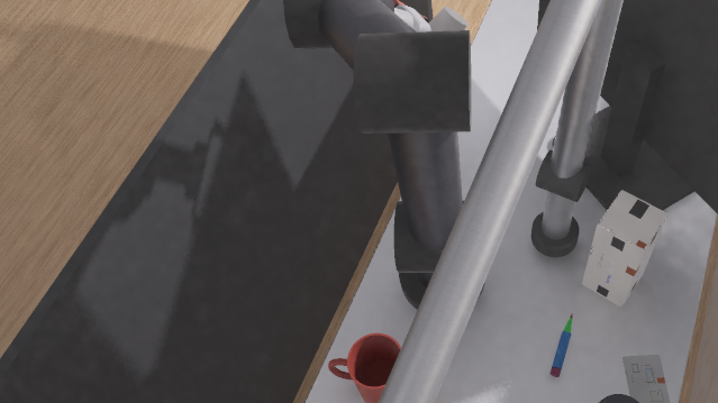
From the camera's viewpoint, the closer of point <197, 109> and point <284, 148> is point <197, 109>.
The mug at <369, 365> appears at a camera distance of 107.6 cm.
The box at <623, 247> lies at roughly 93.5 cm from the camera.
